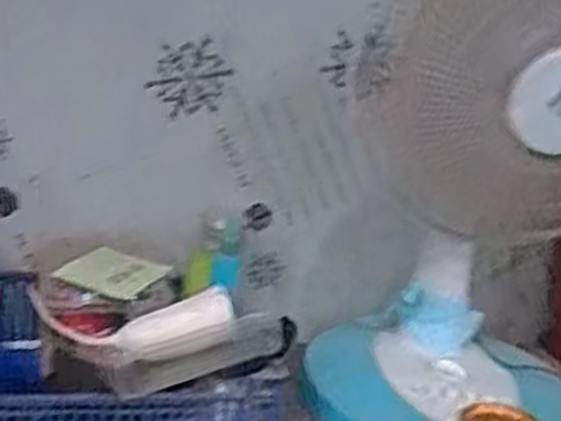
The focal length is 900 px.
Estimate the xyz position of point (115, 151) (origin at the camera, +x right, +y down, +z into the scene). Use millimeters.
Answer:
(-183, -65, 980)

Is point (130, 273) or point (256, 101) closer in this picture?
point (130, 273)

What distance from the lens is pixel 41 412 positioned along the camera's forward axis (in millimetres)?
772

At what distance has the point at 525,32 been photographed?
0.69 meters

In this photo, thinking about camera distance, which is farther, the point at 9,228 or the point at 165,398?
the point at 9,228

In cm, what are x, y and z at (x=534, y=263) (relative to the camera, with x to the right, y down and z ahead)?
(30.6, 6.3, 111.1)

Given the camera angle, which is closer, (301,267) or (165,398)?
(165,398)

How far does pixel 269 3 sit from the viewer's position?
0.91 m

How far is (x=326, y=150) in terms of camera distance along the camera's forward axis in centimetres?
99.9

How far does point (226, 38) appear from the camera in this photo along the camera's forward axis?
3.049 ft

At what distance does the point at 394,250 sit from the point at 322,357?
0.17m

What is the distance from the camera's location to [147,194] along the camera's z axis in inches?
39.64

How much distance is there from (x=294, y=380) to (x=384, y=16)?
32.5 centimetres

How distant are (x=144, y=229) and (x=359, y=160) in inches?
10.06

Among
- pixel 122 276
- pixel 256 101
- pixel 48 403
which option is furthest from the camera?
pixel 256 101

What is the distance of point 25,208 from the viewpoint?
99.5 cm

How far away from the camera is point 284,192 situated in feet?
3.33

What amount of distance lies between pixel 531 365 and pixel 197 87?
1.474ft

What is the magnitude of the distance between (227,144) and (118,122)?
4.88 inches

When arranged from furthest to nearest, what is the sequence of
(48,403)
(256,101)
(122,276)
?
(256,101)
(122,276)
(48,403)

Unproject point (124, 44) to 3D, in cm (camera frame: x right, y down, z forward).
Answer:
(-16.1, -17.0, 90.9)

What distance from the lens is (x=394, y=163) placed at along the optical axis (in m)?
1.00

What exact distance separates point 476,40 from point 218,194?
0.41 m
